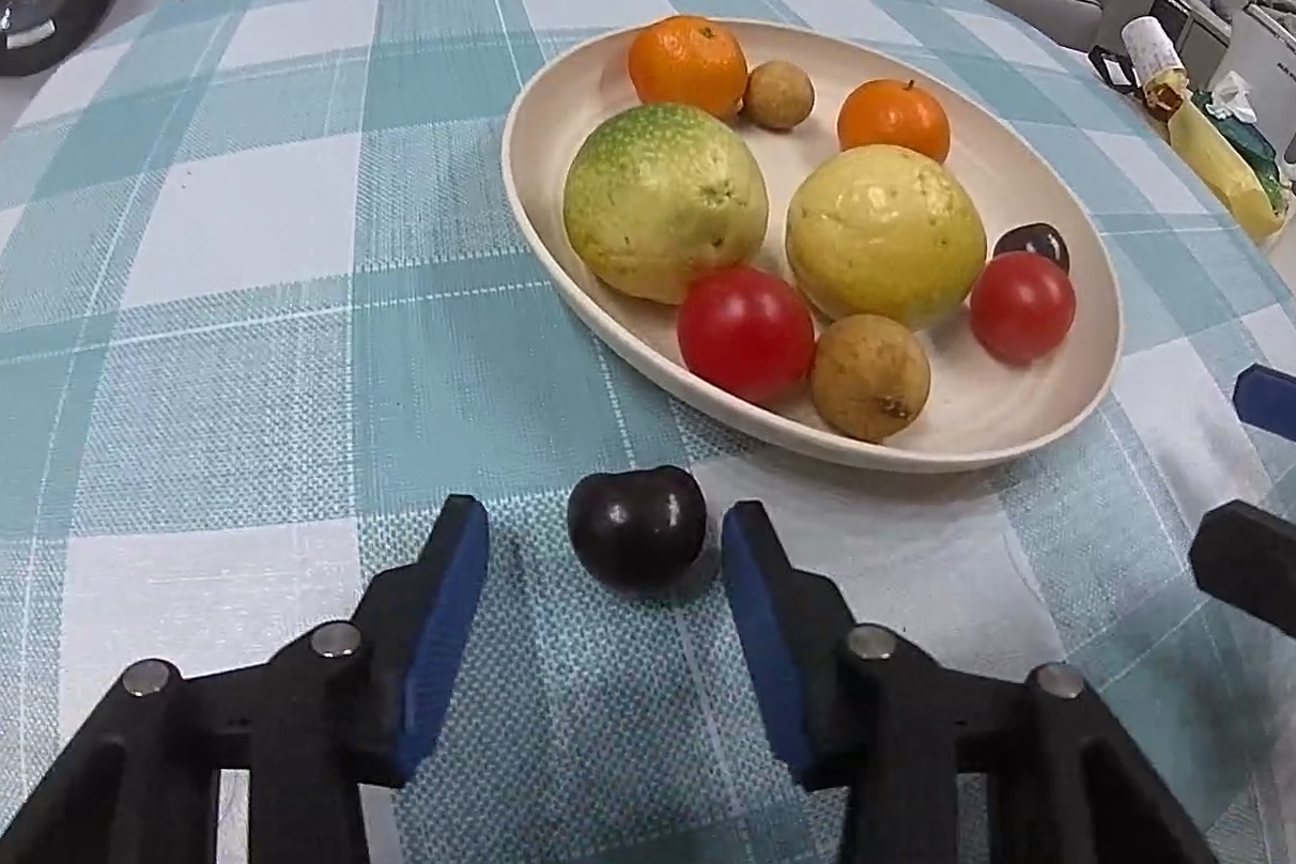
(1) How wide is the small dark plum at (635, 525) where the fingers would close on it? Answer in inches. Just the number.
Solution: 1.0
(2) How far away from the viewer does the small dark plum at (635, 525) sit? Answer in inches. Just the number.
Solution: 4.4
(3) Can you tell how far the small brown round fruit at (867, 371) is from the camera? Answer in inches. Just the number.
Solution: 5.1
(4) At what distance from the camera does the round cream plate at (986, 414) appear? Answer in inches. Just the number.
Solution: 6.0
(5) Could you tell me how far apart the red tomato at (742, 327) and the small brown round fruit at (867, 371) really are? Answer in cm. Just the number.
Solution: 2.9
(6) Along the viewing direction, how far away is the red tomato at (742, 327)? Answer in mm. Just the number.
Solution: 128
